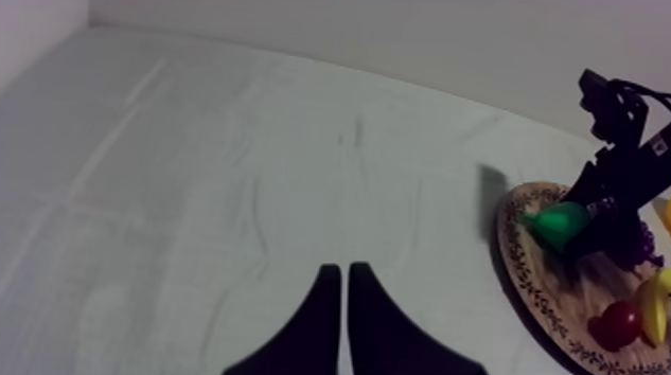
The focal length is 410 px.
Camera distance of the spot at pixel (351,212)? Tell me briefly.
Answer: I'd say 0.409 m.
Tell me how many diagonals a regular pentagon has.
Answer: A regular pentagon has five diagonals.
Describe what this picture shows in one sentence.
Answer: A gripper's two dark fingers point over a mostly bare pale surface, while at the right a black robotic arm reaches over a round patterned wooden board holding colourful items that look like fruit and vegetables.
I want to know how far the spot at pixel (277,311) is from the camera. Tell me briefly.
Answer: Roughly 0.307 m.
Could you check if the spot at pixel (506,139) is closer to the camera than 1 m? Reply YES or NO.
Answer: YES
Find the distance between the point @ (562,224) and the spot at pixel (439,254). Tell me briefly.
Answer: The distance is about 0.151 m.
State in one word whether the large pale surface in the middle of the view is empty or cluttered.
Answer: Empty
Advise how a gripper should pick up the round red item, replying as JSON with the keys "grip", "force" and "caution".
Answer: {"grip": "close the fingers on opposite sides around its widest part", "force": "gentle", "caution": "avoid bumping the yellow item beside it"}
